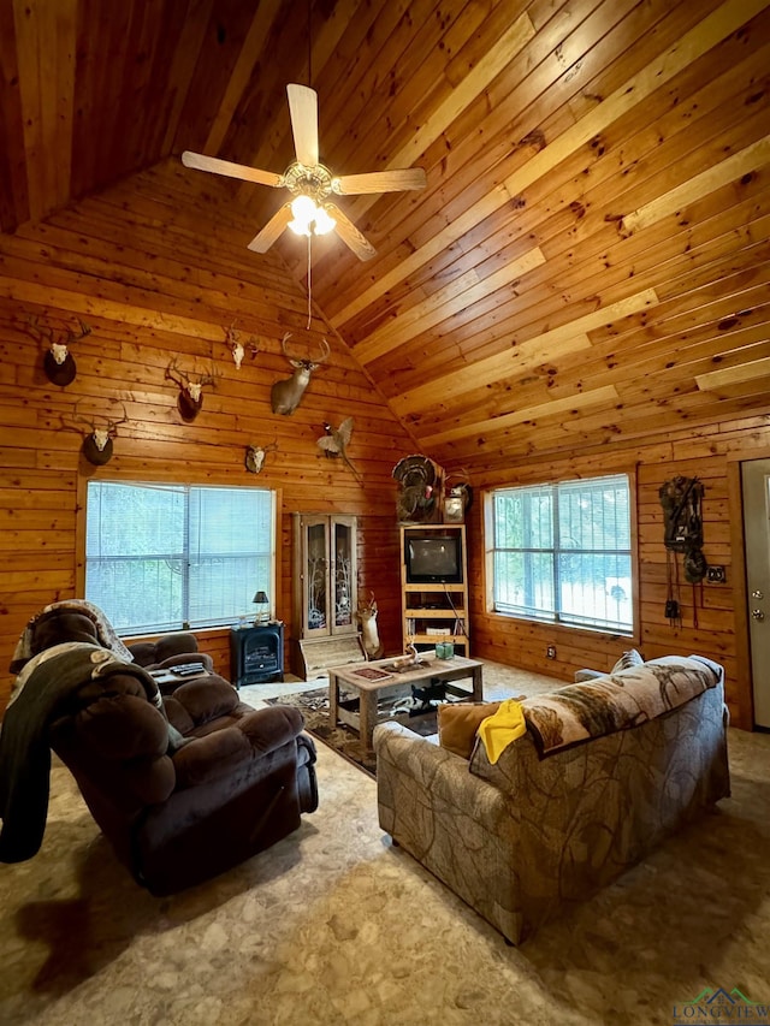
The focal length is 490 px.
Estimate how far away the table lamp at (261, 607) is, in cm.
506.6
